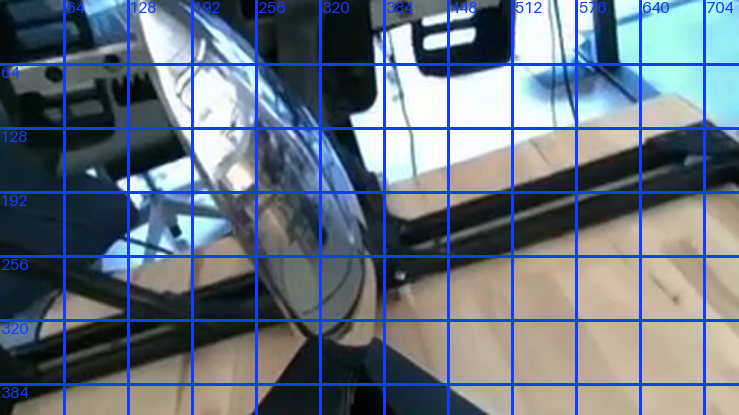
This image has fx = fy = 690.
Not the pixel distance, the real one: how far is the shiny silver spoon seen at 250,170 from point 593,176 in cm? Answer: Taking depth into account, the shiny silver spoon seen at 250,170 and point 593,176 are 65.0 cm apart.
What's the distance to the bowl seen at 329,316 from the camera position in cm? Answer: In this image, the depth of the bowl seen at 329,316 is roughly 9.4 cm.
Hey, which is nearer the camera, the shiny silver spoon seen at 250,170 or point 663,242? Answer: When the shiny silver spoon seen at 250,170 and point 663,242 are compared by distance to the camera, the closer is the shiny silver spoon seen at 250,170.
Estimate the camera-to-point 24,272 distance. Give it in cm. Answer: The camera sees point 24,272 at a depth of 58.0 cm.
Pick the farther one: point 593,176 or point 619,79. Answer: Of point 593,176 and point 619,79, the one with the larger depth is point 619,79.
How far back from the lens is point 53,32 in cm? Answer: Relative to the camera, point 53,32 sits at a depth of 22.9 cm.
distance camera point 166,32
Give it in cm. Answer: Seen from the camera, point 166,32 lies at a depth of 9.1 cm.
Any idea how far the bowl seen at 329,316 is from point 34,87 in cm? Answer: The distance separating the bowl seen at 329,316 and point 34,87 is roughly 18.4 cm.
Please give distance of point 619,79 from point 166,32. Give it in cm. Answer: The distance separating point 619,79 and point 166,32 is roughly 277.8 cm.
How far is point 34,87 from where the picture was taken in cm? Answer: The estimated depth of point 34,87 from the camera is 22.9 cm.
